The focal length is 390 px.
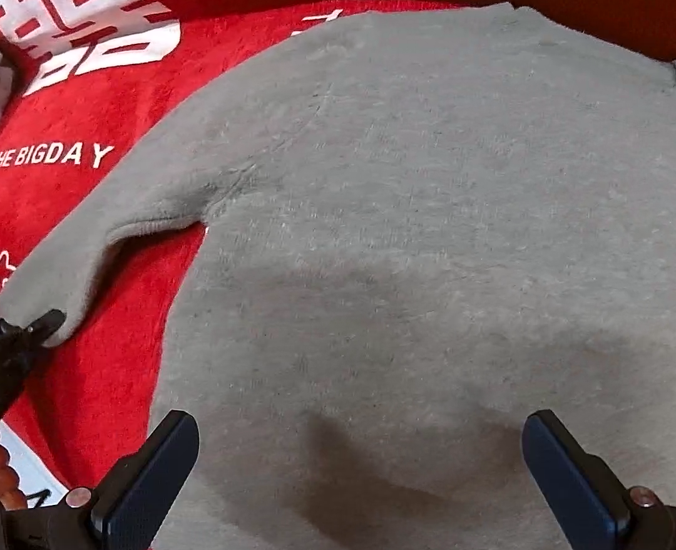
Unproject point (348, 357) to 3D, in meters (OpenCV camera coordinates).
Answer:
(0.004, 0.035, 0.161)

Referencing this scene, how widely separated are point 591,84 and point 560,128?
0.052 m

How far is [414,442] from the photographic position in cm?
14.4

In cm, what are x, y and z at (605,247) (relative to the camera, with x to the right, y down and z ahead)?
(12.1, -1.4, 14.4)

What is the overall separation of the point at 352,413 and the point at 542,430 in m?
0.082

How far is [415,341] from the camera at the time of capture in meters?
0.156

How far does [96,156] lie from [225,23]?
17.3cm

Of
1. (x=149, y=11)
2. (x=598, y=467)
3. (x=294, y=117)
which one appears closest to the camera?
(x=598, y=467)

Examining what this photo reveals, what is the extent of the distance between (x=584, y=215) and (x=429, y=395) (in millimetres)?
110

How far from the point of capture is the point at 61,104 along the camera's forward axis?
34.2 cm

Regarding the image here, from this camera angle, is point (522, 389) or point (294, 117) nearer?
point (522, 389)

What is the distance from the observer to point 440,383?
0.148 meters

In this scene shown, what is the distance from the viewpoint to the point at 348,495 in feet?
0.471

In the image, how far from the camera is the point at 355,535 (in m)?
0.137

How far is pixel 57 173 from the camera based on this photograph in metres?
0.315

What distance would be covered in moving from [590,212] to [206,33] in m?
0.349

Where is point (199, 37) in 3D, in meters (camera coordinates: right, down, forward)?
(-0.135, -0.229, 0.302)

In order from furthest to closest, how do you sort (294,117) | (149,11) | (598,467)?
(149,11) → (294,117) → (598,467)

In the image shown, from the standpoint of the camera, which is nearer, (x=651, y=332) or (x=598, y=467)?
(x=598, y=467)

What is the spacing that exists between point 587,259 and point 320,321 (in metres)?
0.124

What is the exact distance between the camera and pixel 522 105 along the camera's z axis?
6.98 inches

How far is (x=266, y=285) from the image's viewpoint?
178 millimetres

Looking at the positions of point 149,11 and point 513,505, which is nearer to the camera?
point 513,505
